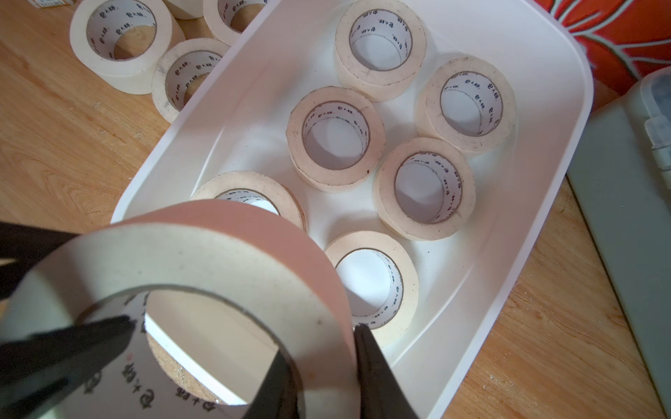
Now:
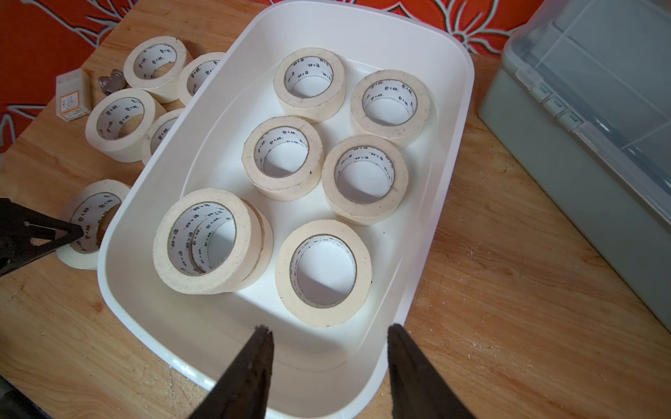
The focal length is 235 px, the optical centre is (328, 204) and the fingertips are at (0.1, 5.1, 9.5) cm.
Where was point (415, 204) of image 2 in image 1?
[474, 233]
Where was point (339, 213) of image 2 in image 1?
[390, 225]
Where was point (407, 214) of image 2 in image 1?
[463, 243]
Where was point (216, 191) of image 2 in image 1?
[261, 179]
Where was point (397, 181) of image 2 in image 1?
[463, 205]
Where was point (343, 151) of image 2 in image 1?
[409, 153]
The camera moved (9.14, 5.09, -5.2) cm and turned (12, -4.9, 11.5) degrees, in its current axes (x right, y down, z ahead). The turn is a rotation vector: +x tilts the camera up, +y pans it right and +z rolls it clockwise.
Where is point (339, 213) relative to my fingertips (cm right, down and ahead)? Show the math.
Same point in image 1: (390, 225)
Lens distortion: small
Without the rotation = (390, 225) rotated by (-12, 4.9, -11.5) degrees = (423, 261)
Disparity in x = 423 - 339 = 84 px
Pixels from centre = 423 - 328 = 95 px
Depth = (focal length * move right - pixels from centre * move ahead) / disparity = (235 * 9.14 - 95 * (-5.2)) / 84 = (2147.9 - (-494)) / 84 = 2641.9 / 84 = 31.5 cm
Right of the camera = (x - centre x) * depth / focal length = (339 - 328) * 31.5 / 235 = 1.5 cm
Down from the camera = (y - centre y) * depth / focal length = (213 - 204) * 31.5 / 235 = 1.2 cm
From the fingertips = (right, down, depth) - fingertips = (1.5, 1.2, 31.5) - (0.1, 5.1, 9.5) = (1.4, -3.9, 22.0) cm
Between the fingers? no
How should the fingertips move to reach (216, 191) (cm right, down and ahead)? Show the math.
Same point in image 1: (261, 179)
Lens distortion: small
Without the rotation = (261, 179) rotated by (-12, 4.9, -11.5) degrees = (283, 240)
Disparity in x = 283 - 216 = 67 px
Pixels from centre = 283 - 328 = -45 px
Depth = (focal length * move right - pixels from centre * move ahead) / disparity = (235 * 9.14 - (-45) * (-5.2)) / 67 = (2147.9 - 234) / 67 = 1913.9 / 67 = 28.6 cm
Right of the camera ~ -13.6 cm
Down from the camera ~ -1.4 cm
From the fingertips = (right, down, depth) - fingertips = (-13.6, -1.4, 28.6) - (0.1, 5.1, 9.5) = (-13.7, -6.5, 19.1) cm
Between the fingers? no
